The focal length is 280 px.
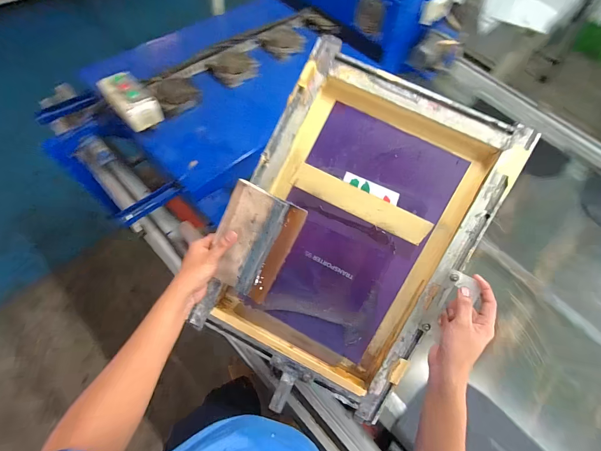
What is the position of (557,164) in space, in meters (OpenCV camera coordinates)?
(0.819, -0.195, 0.906)

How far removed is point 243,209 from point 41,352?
4.530ft

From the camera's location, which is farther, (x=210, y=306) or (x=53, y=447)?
(x=210, y=306)

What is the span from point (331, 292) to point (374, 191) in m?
0.20

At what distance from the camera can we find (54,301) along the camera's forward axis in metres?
1.29

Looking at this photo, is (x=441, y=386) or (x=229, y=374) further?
(x=229, y=374)

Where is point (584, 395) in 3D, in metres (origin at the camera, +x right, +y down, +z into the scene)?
(0.681, 0.408, 0.681)

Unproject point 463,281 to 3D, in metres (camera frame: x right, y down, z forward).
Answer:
(0.262, 0.090, 0.457)

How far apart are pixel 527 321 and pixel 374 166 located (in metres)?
0.65

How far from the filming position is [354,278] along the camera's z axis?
1.736 ft

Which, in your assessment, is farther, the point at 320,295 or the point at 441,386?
the point at 320,295

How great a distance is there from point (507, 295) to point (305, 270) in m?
0.63

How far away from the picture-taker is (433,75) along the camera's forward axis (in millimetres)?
1079

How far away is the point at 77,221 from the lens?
140.4cm

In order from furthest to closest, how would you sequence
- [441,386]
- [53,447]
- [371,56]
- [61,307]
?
[61,307]
[371,56]
[441,386]
[53,447]

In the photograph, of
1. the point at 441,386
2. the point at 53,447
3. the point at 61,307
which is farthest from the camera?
the point at 61,307

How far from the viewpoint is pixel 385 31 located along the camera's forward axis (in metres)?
0.91

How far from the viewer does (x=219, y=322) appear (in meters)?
0.54

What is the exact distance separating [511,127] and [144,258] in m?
1.54

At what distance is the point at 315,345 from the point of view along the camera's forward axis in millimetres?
548

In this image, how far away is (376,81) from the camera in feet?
1.57

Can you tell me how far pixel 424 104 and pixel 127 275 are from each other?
151.2 centimetres

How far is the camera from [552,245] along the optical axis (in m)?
0.92
